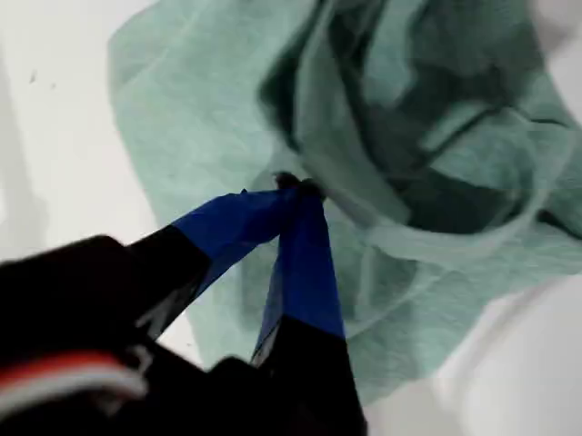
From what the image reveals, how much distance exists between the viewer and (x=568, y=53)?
15.6 cm

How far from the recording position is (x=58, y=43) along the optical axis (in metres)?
0.256

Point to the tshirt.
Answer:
(437, 136)

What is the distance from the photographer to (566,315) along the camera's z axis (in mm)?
175

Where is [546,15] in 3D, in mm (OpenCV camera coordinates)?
(89, -71, 156)

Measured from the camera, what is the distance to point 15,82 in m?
0.276

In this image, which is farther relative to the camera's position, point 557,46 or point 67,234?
point 67,234

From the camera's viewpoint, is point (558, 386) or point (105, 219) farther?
point (105, 219)

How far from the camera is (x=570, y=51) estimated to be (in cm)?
15.6

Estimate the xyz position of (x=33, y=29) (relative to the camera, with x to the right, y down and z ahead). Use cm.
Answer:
(-14.9, -11.0, 26.2)

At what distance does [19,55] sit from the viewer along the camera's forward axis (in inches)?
10.64

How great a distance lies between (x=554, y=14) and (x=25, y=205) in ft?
0.994

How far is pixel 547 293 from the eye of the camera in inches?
6.91

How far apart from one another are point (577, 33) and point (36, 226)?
0.997ft

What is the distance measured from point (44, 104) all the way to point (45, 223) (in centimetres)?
7.5

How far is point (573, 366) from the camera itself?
0.177m

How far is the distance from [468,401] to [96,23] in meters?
0.263
